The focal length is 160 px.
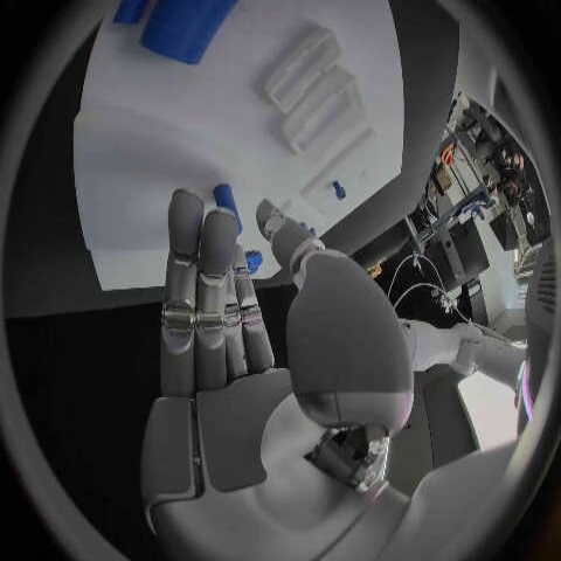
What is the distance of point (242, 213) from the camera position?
7.15 inches

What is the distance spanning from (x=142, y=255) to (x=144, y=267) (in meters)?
0.02

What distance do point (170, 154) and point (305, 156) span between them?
0.13 meters

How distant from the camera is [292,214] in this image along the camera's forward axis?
22.1 centimetres

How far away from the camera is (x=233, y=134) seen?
0.327ft

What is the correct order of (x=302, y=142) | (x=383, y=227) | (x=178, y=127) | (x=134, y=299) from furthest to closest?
(x=383, y=227) → (x=134, y=299) → (x=302, y=142) → (x=178, y=127)

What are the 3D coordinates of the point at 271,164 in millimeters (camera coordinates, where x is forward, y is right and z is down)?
(138, -4, -91)

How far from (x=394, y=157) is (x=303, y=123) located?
0.19 metres

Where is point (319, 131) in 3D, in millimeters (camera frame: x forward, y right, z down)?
(120, 42, -112)

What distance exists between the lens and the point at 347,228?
386 mm

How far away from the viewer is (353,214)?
32.2 cm

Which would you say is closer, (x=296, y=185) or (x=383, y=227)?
(x=296, y=185)

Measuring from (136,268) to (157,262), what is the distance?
0.03m

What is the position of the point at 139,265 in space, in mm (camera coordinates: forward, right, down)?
(161, -180, -15)

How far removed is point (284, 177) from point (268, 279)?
0.36 m

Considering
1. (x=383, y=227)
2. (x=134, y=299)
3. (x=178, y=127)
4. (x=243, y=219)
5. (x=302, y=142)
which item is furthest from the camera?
(x=383, y=227)

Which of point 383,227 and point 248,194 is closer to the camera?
point 248,194

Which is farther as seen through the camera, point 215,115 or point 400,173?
point 400,173

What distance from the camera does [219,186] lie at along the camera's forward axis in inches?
4.73

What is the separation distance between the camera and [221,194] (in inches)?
4.68

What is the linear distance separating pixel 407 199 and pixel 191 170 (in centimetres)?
55.1

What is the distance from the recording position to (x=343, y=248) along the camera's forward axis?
1.769 ft

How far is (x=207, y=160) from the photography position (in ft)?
0.35
